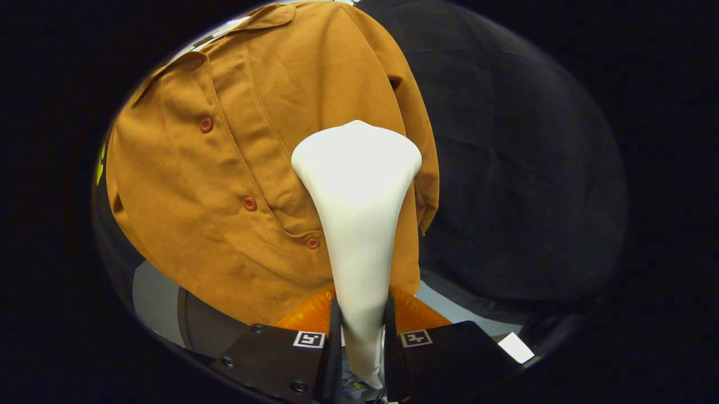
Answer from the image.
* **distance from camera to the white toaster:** not in frame
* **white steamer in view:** yes
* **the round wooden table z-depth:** no round wooden table in view
